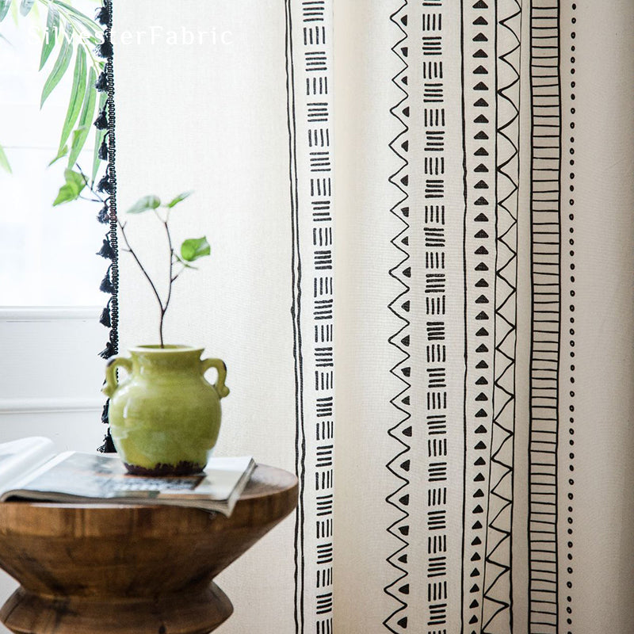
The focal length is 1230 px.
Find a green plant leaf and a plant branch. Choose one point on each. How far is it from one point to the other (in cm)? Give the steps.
Green plant leaf: pixel (75, 95), depth ≈ 197.3 cm
Plant branch: pixel (171, 274), depth ≈ 168.4 cm
Difference across the image ≈ 35.1 cm
Depth difference = 197.3 − 168.4 = 28.9 cm
Distance = √(difference across the image² + depth difference²) = √(35.1² + 28.9²) = 45.5 cm
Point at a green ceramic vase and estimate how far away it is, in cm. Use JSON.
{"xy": [165, 409], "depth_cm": 146.3}
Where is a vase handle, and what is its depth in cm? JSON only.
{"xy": [220, 375], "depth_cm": 154.2}
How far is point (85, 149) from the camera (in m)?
2.01
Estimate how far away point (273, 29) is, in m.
1.79
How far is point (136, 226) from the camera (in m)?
1.76
